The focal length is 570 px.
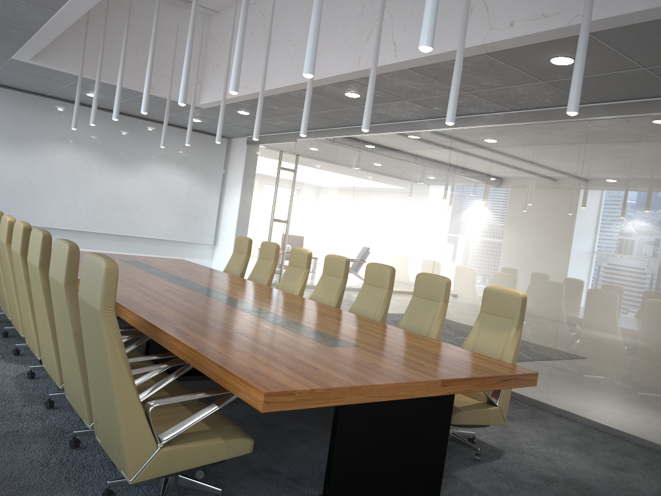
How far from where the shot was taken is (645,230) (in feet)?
19.2

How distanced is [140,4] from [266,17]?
2.30 meters

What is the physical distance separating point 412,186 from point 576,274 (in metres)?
2.90

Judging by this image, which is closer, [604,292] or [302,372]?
[302,372]

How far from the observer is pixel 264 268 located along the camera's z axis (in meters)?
8.21

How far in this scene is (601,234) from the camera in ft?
20.4

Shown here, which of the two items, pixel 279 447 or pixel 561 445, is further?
pixel 561 445

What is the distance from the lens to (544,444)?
17.5 ft

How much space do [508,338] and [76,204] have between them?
950 cm

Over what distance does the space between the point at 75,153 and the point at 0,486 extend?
936 cm

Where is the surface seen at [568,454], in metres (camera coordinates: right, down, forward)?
(2.14, 1.86, 5.16)

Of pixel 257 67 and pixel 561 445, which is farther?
pixel 257 67

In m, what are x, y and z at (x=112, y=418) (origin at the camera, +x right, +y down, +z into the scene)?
(-1.14, 0.89, 2.98)

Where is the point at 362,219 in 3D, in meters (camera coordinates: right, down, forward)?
(0.53, -0.46, 9.41)

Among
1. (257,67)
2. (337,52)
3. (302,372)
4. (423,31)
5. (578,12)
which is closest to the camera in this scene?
(423,31)

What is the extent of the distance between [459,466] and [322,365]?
1.83 metres

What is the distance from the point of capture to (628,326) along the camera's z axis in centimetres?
591

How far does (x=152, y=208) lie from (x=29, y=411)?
335 inches

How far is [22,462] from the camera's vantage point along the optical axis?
141 inches

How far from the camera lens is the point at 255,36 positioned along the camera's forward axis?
8.34 m

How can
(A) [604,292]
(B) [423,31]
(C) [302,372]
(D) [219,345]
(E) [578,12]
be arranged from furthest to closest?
(A) [604,292] → (E) [578,12] → (D) [219,345] → (C) [302,372] → (B) [423,31]

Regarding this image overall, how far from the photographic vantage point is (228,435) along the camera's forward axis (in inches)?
130

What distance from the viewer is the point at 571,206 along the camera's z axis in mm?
6524
